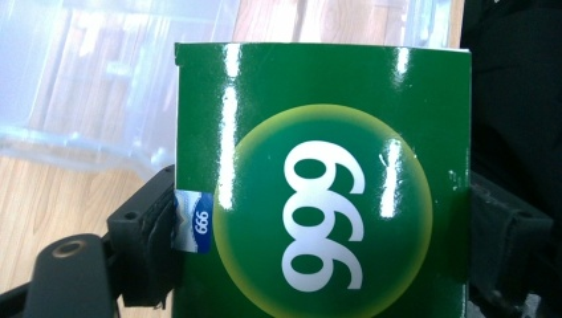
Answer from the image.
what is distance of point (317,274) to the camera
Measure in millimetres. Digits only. 72
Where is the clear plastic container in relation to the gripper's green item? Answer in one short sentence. The clear container is behind it, towards the upper left.
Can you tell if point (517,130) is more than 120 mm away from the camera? Yes.
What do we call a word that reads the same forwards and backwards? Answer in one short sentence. It is called a palindrome.
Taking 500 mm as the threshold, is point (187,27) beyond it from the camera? No.
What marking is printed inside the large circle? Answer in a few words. White digits reading 999 or 666
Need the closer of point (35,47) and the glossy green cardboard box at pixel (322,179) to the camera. glossy green cardboard box at pixel (322,179)
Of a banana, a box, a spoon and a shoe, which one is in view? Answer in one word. Box
